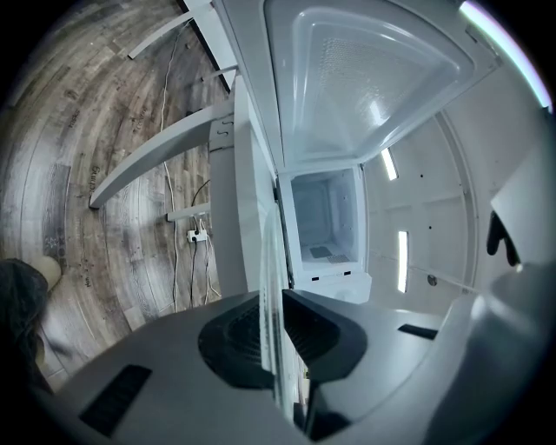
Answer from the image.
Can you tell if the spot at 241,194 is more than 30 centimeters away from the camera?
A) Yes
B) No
B
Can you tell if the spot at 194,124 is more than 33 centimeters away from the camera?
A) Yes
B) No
B
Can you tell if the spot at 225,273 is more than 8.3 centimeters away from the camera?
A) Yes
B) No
A
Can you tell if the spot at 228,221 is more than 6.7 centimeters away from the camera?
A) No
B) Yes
B
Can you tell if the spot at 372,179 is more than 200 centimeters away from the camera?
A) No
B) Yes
B
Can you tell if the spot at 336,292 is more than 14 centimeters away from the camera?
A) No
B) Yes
B
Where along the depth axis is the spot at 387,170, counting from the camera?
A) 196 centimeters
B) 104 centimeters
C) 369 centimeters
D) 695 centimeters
A
